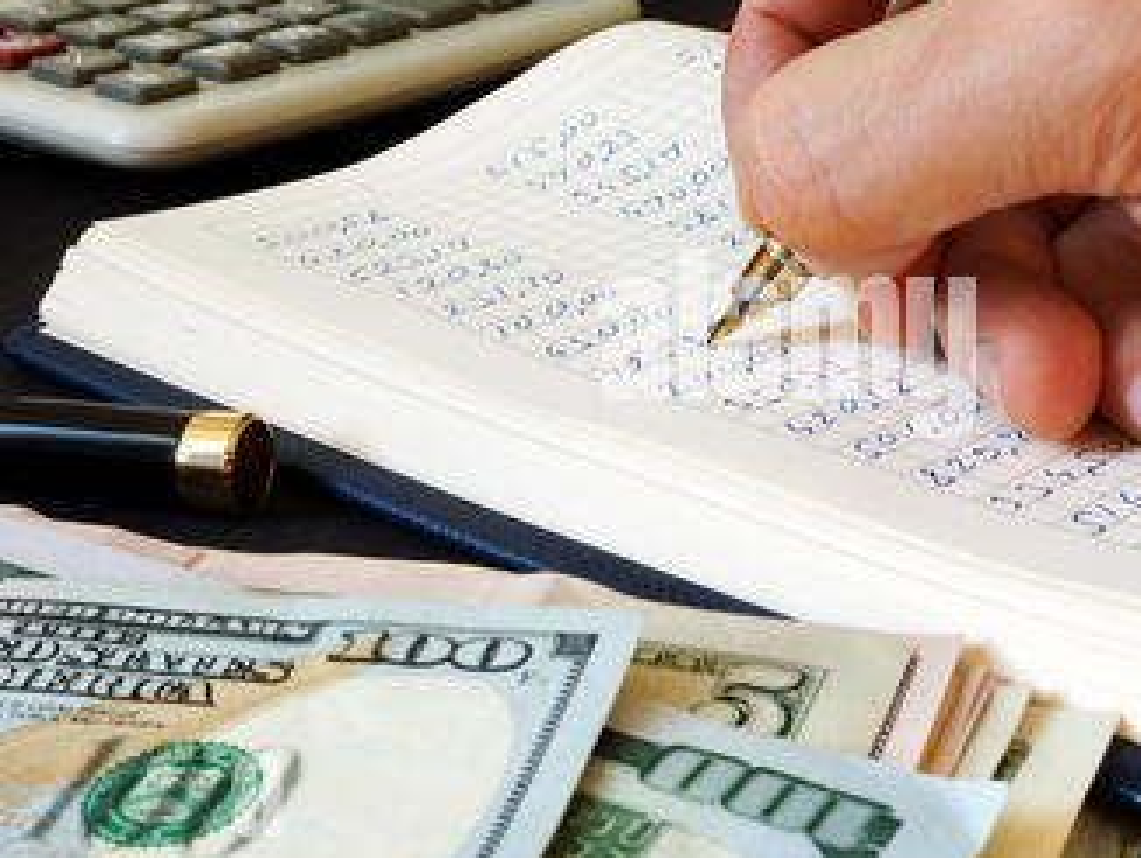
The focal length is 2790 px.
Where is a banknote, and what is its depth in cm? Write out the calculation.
Pixel: (757, 807)
Opposite edges: (575, 796), (992, 824)
Size in pixels = sqrt((992 - 575)^2 + (824 - 796)^2) = 418 px
Real size ≈ 4.6 cm
Distance from the camera = focal length * real size / size in pixels = 2790 * 4.6 / 418 = 30.7 cm
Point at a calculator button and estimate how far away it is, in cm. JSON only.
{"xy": [407, 1], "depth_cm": 55.7}
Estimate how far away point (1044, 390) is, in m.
0.378
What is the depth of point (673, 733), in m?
0.322
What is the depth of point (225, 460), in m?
0.370
